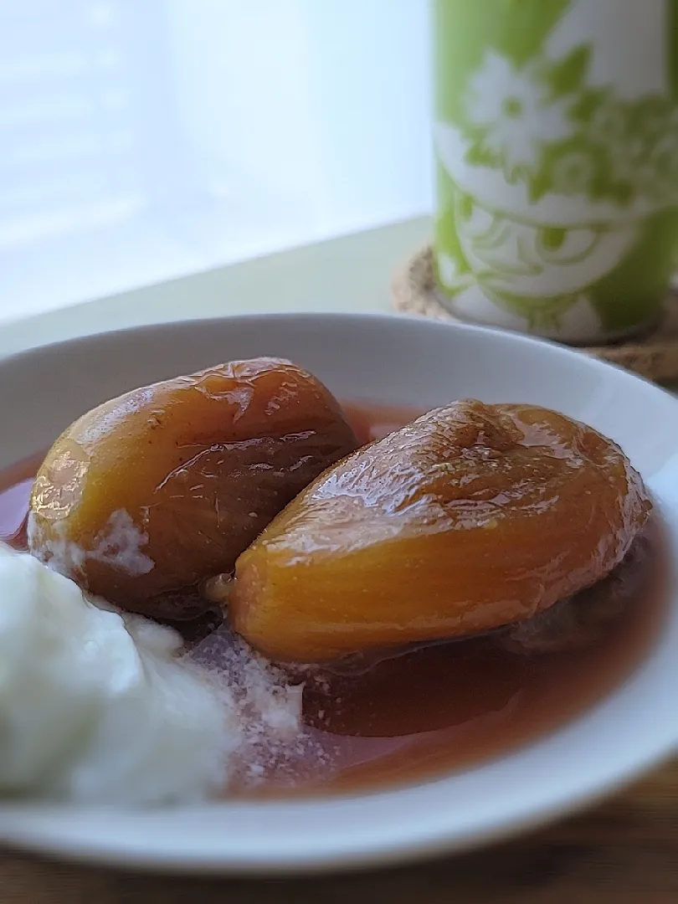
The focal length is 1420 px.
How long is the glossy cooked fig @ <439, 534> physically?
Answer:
~5.6 cm
